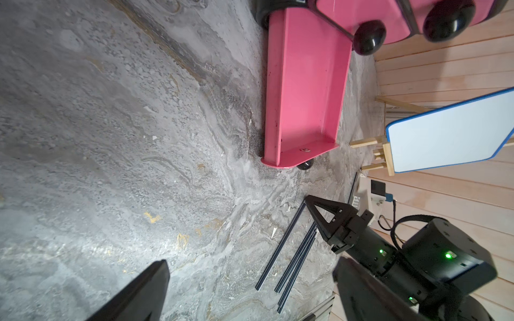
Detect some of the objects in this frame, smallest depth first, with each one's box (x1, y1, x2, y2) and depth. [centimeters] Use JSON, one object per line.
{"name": "black metal rod", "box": [275, 223, 316, 293], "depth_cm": 37.2}
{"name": "black metal rod", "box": [277, 233, 317, 314], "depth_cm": 37.5}
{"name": "wooden easel", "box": [349, 96, 514, 176], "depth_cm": 45.7}

